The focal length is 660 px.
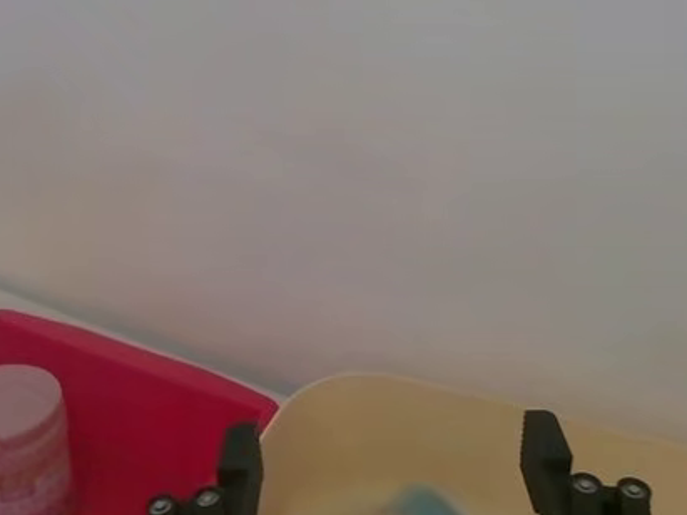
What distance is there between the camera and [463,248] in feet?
1.152

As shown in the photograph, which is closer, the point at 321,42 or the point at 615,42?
the point at 615,42

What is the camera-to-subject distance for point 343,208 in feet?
1.198

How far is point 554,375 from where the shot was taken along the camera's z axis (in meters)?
0.364

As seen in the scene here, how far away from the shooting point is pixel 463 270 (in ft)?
1.171

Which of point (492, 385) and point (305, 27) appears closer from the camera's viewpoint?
point (305, 27)

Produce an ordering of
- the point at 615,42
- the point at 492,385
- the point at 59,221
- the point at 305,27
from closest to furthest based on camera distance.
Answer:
the point at 615,42, the point at 305,27, the point at 492,385, the point at 59,221

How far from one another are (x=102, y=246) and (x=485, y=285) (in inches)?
10.10

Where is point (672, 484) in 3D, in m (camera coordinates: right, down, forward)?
(0.160, 0.110, 0.306)

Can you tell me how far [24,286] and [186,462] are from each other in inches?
9.24

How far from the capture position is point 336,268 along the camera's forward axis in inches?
15.13

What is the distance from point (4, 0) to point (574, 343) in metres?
0.377

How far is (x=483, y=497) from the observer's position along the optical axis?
0.347 metres

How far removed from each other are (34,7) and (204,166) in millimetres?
130

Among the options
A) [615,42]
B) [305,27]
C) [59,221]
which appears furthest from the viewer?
[59,221]

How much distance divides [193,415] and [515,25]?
0.240 m

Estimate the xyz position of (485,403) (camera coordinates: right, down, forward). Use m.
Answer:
(0.072, 0.074, 0.326)

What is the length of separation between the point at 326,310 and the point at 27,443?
18.3cm

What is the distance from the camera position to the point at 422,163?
13.33 inches

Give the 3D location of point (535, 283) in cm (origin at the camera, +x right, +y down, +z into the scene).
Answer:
(10.2, 1.4, 34.5)

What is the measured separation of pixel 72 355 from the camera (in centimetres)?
34.2

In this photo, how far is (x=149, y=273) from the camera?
44.2 centimetres
